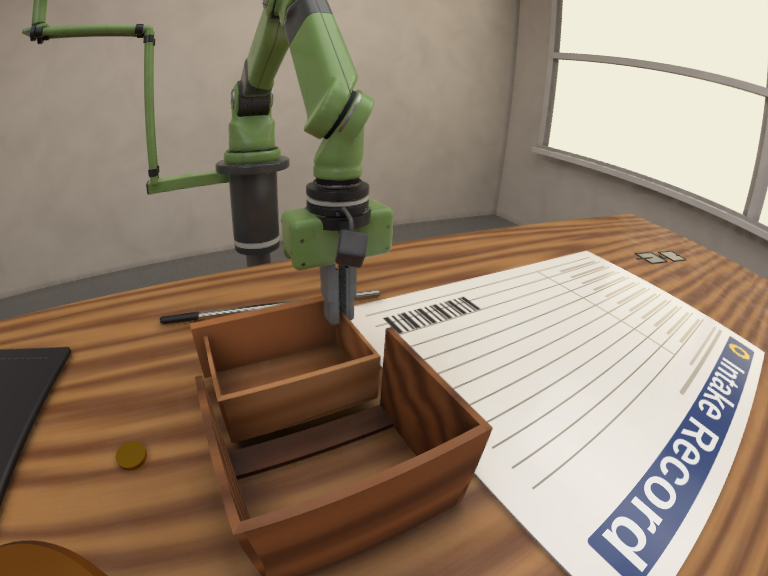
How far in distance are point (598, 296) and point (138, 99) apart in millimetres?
2668

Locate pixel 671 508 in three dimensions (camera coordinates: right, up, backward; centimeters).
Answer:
(29.6, -22.7, -24.8)

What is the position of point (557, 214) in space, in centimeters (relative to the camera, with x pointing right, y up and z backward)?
(165.6, 70.2, -320.5)

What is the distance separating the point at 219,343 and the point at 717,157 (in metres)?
3.062

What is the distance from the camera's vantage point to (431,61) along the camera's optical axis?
2.740 metres

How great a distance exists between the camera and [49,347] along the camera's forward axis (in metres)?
0.384

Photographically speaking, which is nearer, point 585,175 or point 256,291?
point 256,291

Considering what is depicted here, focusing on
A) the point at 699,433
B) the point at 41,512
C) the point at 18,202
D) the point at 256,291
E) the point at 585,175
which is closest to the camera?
the point at 41,512

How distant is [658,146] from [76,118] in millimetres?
4168

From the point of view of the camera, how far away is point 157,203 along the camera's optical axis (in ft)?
7.248

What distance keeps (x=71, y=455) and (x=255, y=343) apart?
0.260m

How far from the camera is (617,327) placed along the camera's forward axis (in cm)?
55.6

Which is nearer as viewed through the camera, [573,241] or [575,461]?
[575,461]

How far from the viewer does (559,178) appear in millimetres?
3087

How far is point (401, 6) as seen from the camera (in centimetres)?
237.3

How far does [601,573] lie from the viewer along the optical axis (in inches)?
8.12

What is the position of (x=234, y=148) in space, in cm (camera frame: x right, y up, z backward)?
(-31.6, 29.5, -69.7)

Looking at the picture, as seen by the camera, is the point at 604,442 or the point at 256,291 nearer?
the point at 604,442

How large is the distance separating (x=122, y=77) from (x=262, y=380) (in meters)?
2.510

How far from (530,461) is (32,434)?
1.855ft

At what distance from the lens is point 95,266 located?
2.121m

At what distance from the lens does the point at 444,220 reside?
11.714 ft

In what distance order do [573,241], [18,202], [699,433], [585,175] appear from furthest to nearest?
[585,175], [18,202], [573,241], [699,433]
